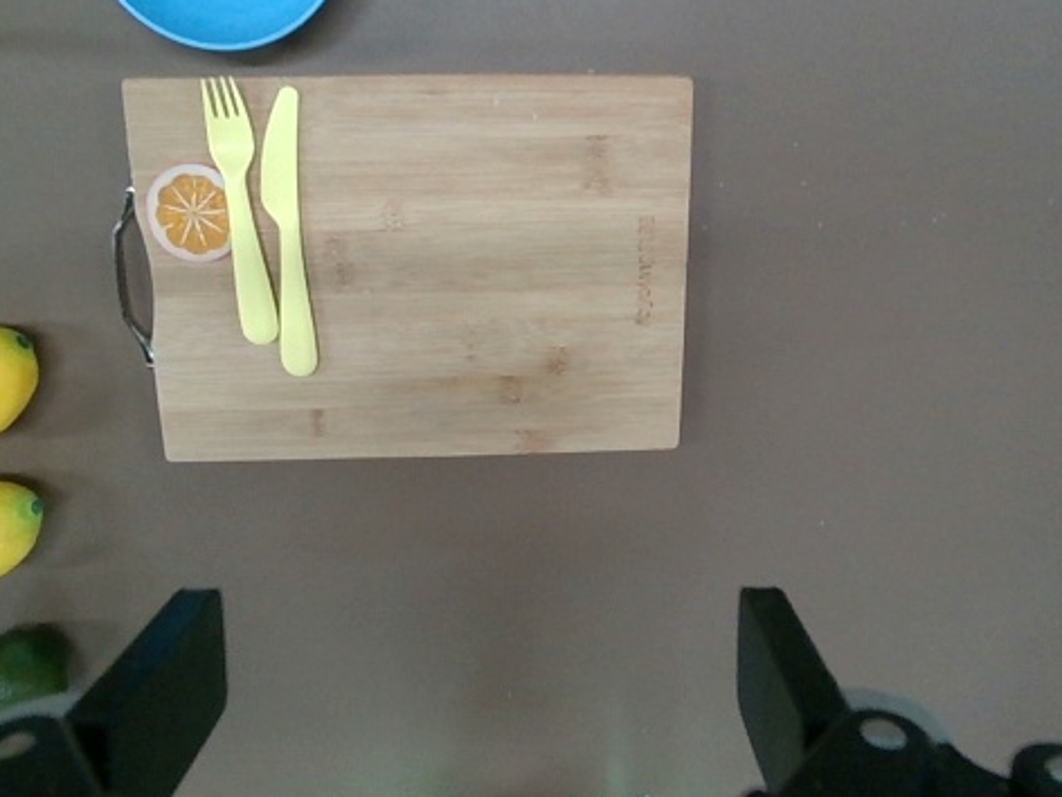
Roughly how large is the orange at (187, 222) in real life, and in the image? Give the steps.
Real size ≈ 5.5 cm
Opposite edges: (187, 165), (187, 260)
Apparent size = 260 - 165 = 95 px
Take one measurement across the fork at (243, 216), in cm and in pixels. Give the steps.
Real size ≈ 15.6 cm
Opposite edges: (220, 78), (264, 342)
Apparent size = √((264 - 220)² + (342 - 78)²) = 268 px
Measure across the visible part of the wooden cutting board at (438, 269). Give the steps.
Real size ≈ 32.0 cm
Opposite edges: (151, 269), (685, 269)
Apparent size = 685 - 151 = 534 px
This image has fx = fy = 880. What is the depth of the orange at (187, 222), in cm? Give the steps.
Depth = focal length × real size / apparent size = 880 × 5.5 / 95 = 50.9 cm
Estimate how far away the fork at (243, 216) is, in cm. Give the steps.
Depth = focal length × real size / apparent size = 880 × 15.6 / 268 = 51.2 cm
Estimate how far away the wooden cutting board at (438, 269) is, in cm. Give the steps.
Depth = focal length × real size / apparent size = 880 × 32.0 / 534 = 52.7 cm
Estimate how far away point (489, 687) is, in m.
0.618
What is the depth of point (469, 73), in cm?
51.6
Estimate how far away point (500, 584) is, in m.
0.598
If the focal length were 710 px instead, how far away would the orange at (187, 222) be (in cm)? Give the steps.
Depth = focal length × real size / apparent size = 710 × 5.5 / 95 = 41.1 cm
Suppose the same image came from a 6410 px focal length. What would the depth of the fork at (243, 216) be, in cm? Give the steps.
Depth = focal length × real size / apparent size = 6410 × 15.6 / 268 = 373.1 cm
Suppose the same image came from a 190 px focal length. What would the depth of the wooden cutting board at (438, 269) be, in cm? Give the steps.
Depth = focal length × real size / apparent size = 190 × 32.0 / 534 = 11.4 cm
